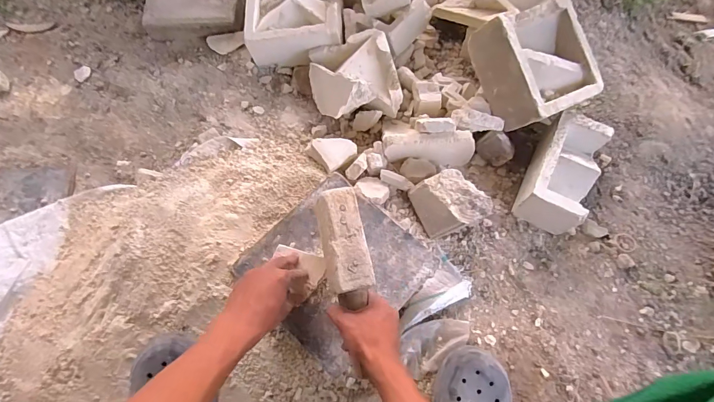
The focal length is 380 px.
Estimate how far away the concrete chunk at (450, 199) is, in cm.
70.4
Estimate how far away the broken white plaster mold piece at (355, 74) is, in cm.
77.5
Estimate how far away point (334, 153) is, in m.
0.733
